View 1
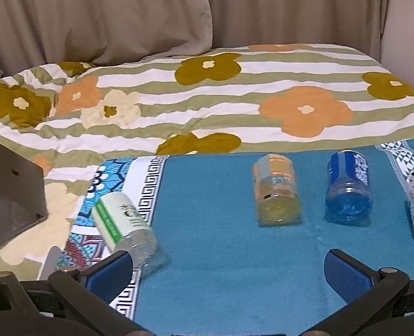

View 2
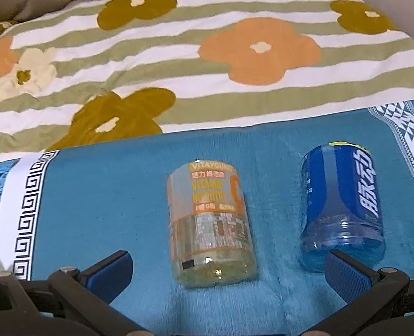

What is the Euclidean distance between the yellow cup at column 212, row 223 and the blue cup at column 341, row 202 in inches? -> 3.4 inches
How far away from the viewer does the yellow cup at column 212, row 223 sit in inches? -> 7.4 inches
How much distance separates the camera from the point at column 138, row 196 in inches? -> 10.7 inches
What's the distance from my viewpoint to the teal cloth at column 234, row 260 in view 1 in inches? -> 14.0 inches
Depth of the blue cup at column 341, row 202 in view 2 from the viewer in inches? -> 7.2 inches
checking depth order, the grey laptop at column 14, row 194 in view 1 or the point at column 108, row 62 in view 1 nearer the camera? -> the grey laptop at column 14, row 194 in view 1
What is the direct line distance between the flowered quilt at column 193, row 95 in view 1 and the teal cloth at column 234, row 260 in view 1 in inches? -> 30.1 inches
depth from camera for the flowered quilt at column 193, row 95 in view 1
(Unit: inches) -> 40.3 inches
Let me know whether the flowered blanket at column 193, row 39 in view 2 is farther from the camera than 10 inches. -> yes
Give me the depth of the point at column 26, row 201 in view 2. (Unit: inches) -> 11.1 inches
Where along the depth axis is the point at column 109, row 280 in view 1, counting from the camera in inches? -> 4.5 inches
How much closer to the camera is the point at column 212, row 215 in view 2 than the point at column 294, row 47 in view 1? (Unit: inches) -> 40.9 inches
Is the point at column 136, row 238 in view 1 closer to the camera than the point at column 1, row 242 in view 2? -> no
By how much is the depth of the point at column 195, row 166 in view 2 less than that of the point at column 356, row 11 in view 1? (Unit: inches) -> 39.8 inches
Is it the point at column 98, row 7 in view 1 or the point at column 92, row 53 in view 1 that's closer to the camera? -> the point at column 98, row 7 in view 1
